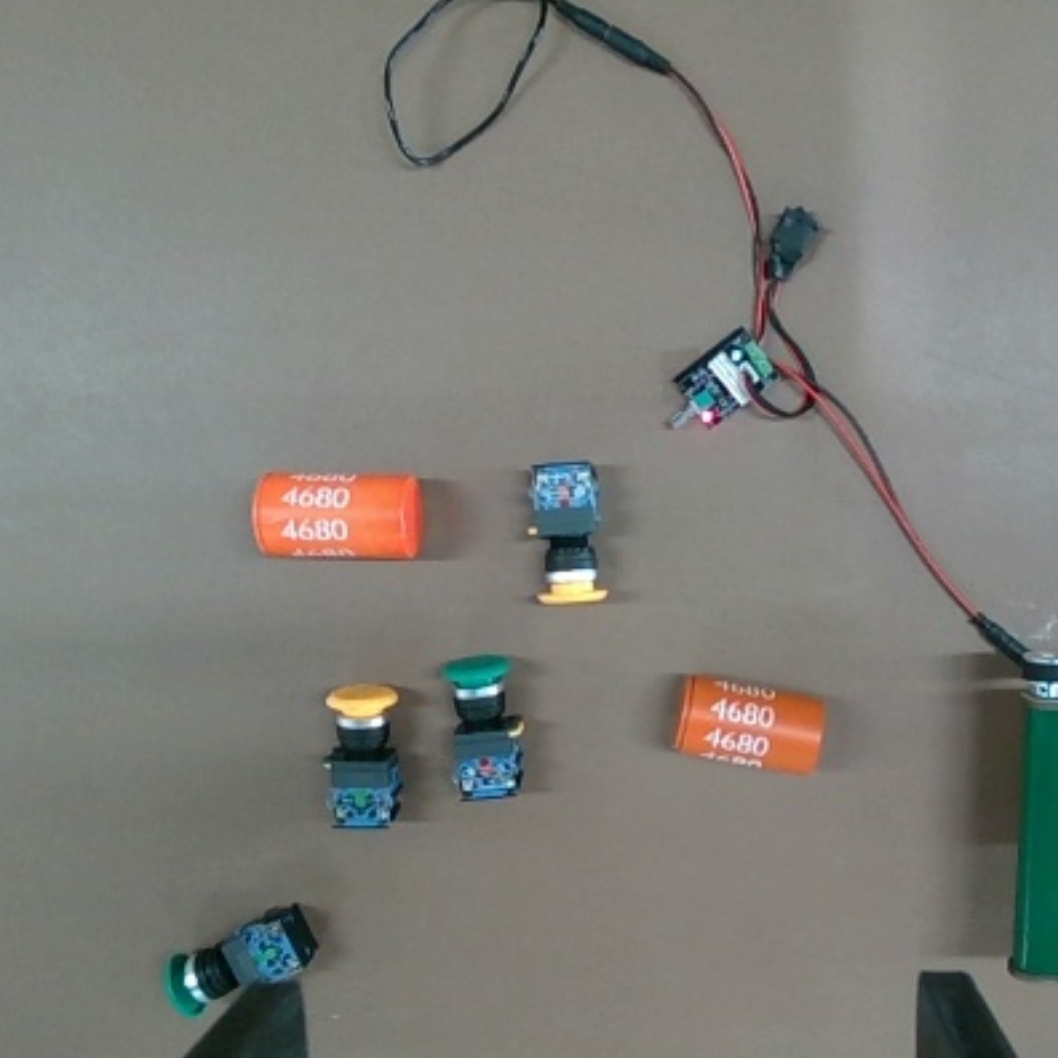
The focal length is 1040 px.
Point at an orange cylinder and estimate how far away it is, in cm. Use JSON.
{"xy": [335, 516], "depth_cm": 55.1}
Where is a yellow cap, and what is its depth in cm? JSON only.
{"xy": [351, 701], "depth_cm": 57.9}
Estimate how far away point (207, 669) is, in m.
0.603
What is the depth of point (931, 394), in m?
0.590
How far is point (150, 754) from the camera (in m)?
0.608
